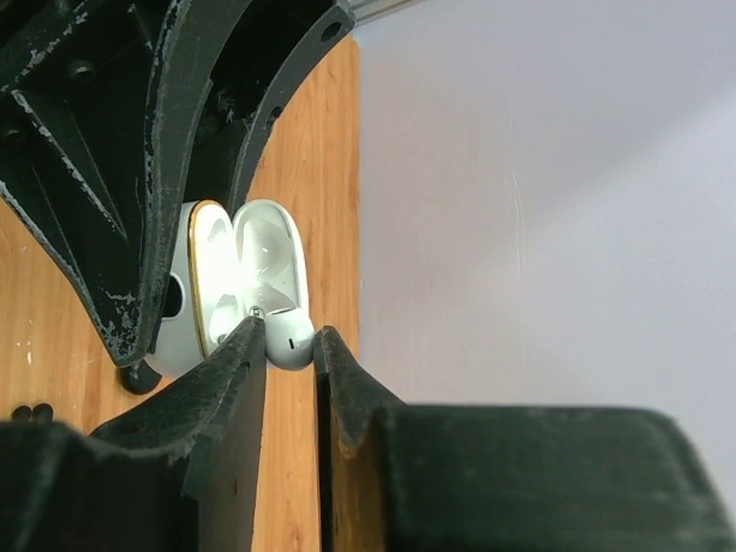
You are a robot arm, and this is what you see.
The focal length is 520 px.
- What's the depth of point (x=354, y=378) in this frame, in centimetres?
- About 9.9 cm
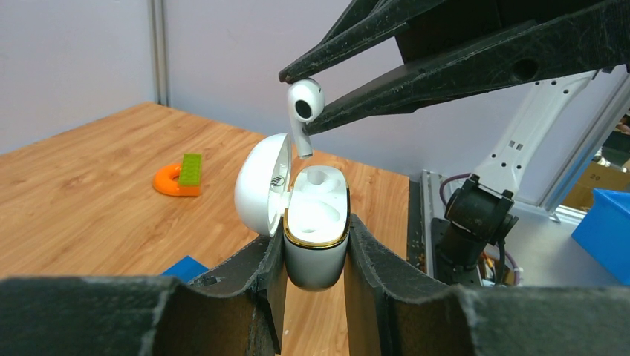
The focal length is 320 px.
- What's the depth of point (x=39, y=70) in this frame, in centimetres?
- About 56.8 cm
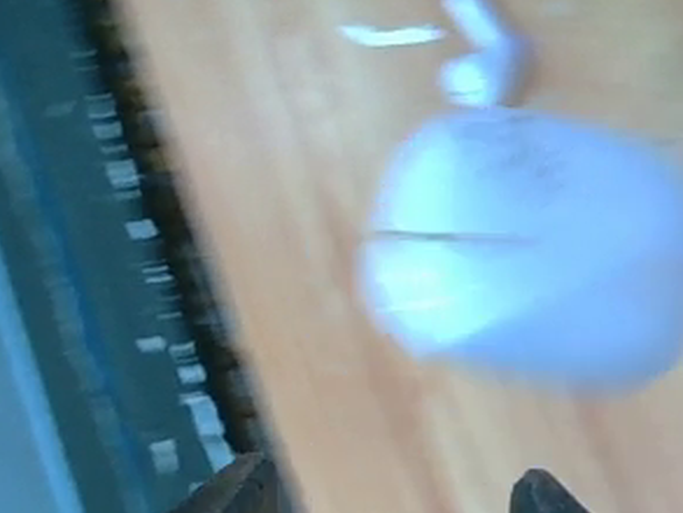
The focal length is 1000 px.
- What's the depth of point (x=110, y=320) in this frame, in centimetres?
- About 40.9 cm
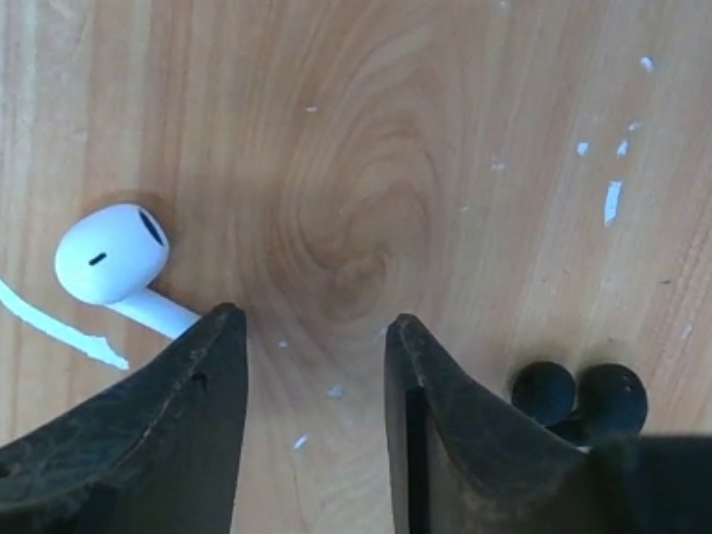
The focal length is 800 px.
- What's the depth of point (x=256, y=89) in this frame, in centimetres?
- About 13.0 cm
